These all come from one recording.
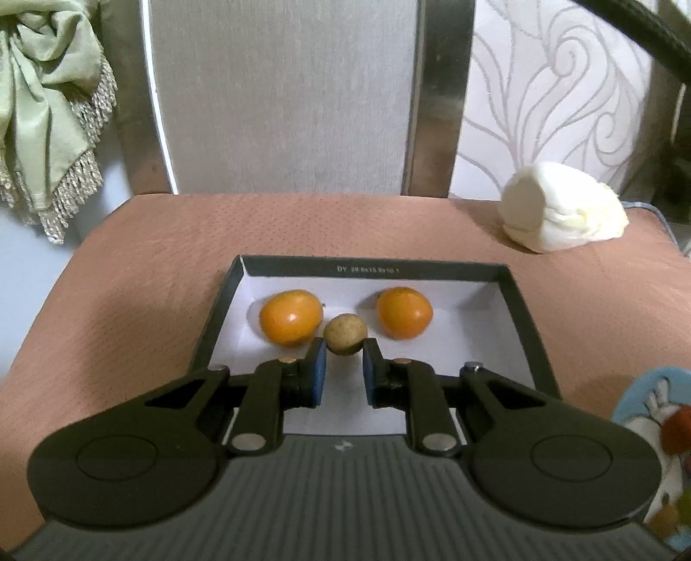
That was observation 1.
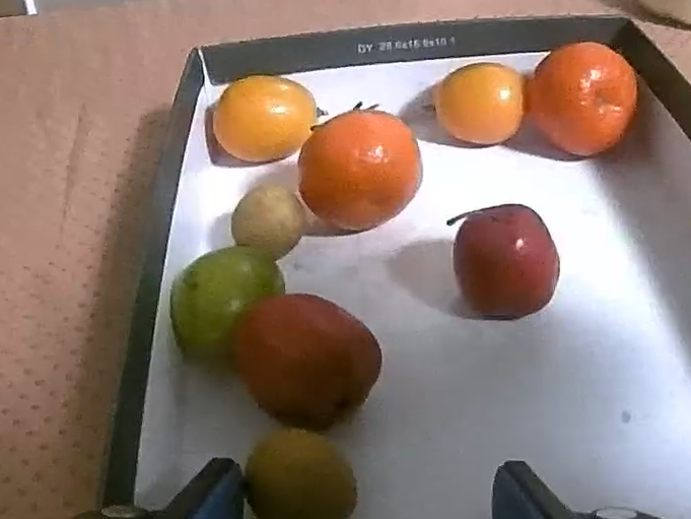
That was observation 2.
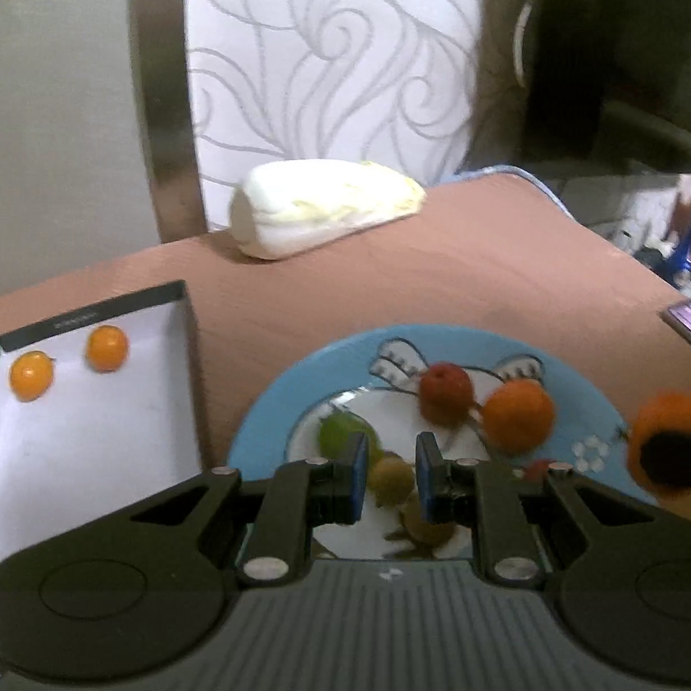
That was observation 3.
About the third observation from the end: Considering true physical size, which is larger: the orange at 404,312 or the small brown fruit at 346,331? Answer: orange
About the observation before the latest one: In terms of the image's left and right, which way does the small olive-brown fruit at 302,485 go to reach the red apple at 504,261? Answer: right
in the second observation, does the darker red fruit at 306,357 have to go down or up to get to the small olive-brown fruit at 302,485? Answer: down
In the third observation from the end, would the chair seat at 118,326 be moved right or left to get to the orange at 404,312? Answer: right
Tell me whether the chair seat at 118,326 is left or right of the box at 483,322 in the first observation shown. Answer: left
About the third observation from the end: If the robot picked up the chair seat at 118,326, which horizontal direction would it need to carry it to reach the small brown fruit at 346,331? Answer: right
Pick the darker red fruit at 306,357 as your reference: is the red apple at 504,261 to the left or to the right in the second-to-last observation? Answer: right
